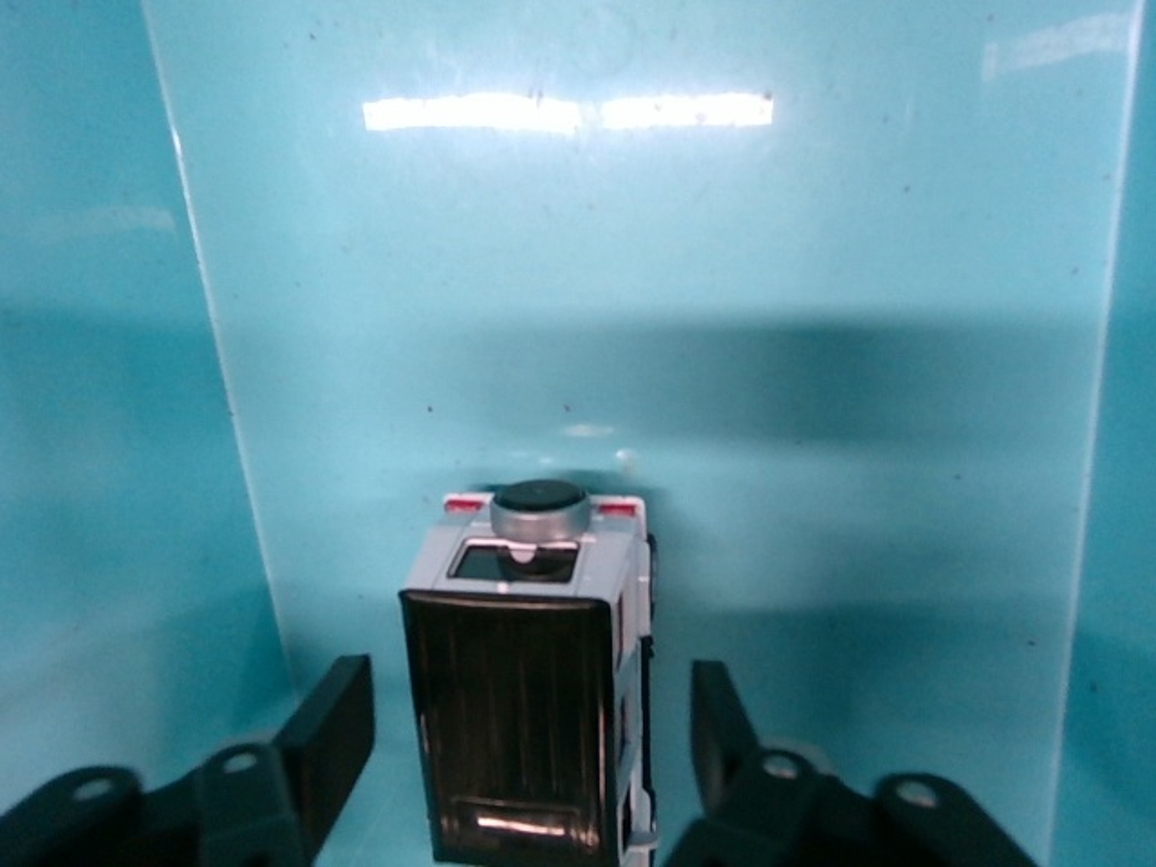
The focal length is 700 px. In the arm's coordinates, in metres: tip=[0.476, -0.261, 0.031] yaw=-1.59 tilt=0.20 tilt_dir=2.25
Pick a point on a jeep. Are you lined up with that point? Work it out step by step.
Jeep: pixel (526, 696)
Going straight down, the gripper lands at: (536, 690)
Gap right in the image ≈ 0.003 m
Gap up in the image ≈ 0.014 m
Image right, in the arm's axes = (cos(yaw), sin(yaw)) = (cos(-1.59), sin(-1.59)) = (-0.019, -1.000)
Image up, in the arm's axes = (-sin(yaw), cos(yaw)) = (1.000, -0.019)
Move = gap right × image right + gap up × image up = 0.003 × (-0.019, -1.000) + 0.014 × (1.000, -0.019) = (0.014, -0.003) m
Target = tip + move = (0.476, -0.261) + (0.014, -0.003) = (0.490, -0.264) m
Distance to move = √(0.014² + (-0.003)²) = 0.014 m
Lined up (within 0.02 m)? 0.014 < 0.02, so yes
